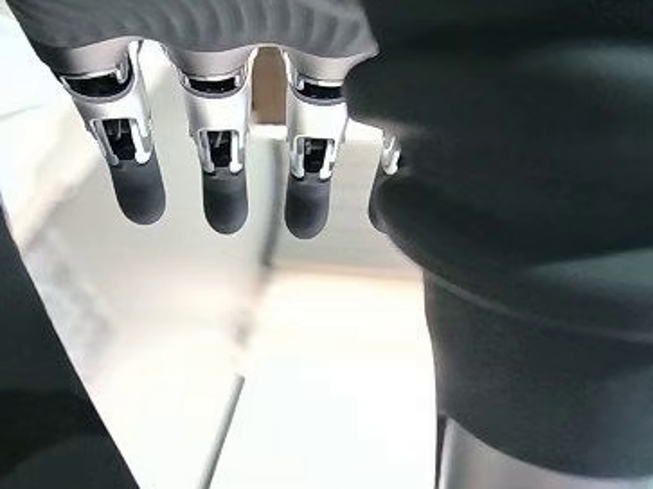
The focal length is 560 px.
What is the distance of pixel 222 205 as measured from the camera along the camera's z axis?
0.586 feet

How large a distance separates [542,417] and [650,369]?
10 millimetres

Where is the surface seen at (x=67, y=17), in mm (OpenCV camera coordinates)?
(-38, -33, 86)

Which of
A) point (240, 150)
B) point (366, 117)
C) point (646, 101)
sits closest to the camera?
point (646, 101)

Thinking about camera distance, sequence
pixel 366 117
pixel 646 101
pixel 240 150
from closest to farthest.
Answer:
pixel 646 101
pixel 366 117
pixel 240 150

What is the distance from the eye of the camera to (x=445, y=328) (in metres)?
0.066

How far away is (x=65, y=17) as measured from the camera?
0.086 metres

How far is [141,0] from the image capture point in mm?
81

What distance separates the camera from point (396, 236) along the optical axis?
0.067 metres

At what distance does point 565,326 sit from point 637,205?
0.039ft

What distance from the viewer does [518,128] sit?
2.03 inches

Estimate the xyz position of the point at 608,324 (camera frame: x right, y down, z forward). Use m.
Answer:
(0.025, 0.008, 0.053)

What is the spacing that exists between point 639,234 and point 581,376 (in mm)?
14

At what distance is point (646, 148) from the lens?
48 millimetres

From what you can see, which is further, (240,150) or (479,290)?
(240,150)

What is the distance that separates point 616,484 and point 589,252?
2.5 centimetres

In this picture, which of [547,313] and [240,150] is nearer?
[547,313]

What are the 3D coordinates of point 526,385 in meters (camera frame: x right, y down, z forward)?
(0.020, 0.015, 0.058)

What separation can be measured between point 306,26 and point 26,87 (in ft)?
1.140

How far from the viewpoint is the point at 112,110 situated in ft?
0.446

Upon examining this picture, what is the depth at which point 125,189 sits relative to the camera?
0.167 m
